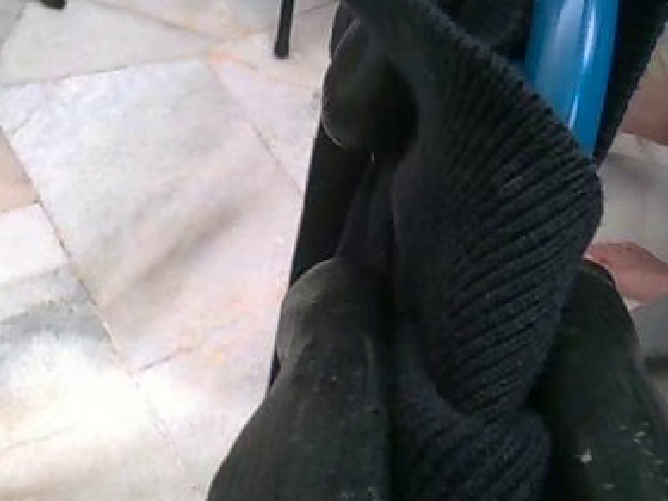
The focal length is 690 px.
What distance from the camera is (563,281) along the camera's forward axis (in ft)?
0.20

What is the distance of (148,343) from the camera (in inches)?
34.50

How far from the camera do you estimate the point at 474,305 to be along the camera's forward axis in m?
0.06

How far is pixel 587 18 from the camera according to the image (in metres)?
0.06

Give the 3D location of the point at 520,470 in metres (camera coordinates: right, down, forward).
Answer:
(0.016, 0.019, 0.058)

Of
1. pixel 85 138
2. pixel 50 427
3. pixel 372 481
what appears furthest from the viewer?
pixel 85 138

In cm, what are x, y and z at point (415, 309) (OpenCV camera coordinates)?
(0.8, 0.6, 6.8)

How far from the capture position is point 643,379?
0.206ft

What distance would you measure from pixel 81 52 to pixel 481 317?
3.808ft

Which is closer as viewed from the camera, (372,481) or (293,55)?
(372,481)

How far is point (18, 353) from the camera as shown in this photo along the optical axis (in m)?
0.86

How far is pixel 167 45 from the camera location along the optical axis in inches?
44.21

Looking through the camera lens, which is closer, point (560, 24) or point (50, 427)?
point (560, 24)

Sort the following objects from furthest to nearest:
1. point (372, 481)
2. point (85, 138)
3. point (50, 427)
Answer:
1. point (85, 138)
2. point (50, 427)
3. point (372, 481)

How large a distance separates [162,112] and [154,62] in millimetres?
100

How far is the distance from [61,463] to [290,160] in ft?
1.66

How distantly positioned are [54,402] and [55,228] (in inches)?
9.58

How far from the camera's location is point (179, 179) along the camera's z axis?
1.00 m

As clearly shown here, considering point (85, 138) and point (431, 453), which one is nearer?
point (431, 453)

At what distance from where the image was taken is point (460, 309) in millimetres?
62

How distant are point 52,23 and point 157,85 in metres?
0.21

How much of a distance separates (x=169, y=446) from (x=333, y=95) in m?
0.78

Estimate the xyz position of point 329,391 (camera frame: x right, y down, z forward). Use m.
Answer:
(0.000, 0.013, 0.063)
